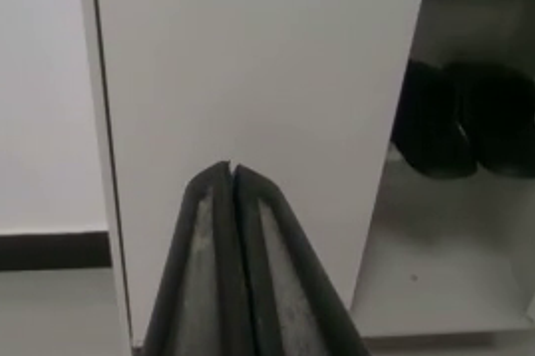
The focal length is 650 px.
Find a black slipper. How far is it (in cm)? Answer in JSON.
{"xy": [502, 98], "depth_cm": 80.8}
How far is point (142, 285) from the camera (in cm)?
78.2
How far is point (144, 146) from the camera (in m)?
0.649
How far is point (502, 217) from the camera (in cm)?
98.2
